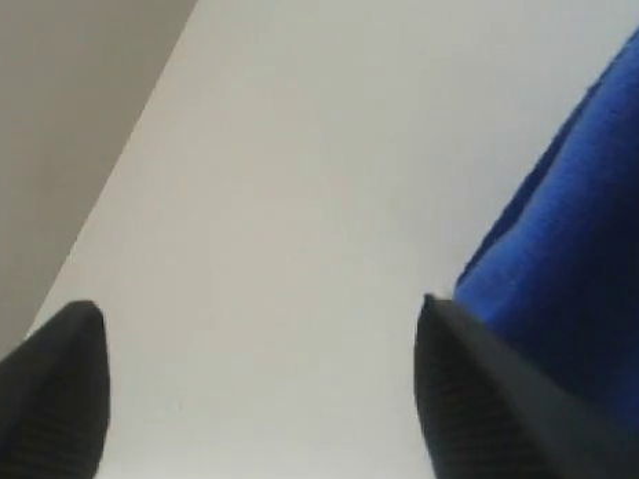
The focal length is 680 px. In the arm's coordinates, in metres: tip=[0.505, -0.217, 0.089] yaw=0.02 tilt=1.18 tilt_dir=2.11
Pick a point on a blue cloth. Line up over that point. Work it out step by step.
Blue cloth: at (579, 274)
Spot straight below the gripper: (510, 418)
Error right in the image ≈ 0.032 m
Error up in the image ≈ 0.021 m
Image right, in the arm's axes = (cos(yaw), sin(yaw)) = (cos(0.02), sin(0.02)) = (1.000, 0.020)
Image up, in the arm's axes = (-sin(yaw), cos(yaw)) = (-0.020, 1.000)
Move = error right × image right + error up × image up = 0.032 × (1.000, 0.020) + 0.021 × (-0.020, 1.000) = (0.032, 0.022) m
New position = tip + move = (0.505, -0.217) + (0.032, 0.022) = (0.537, -0.195) m
Length of the move = √(0.032² + 0.022²) = 0.039 m
Already lined up (within 0.02 m)? 0.039 ≥ 0.02, so no
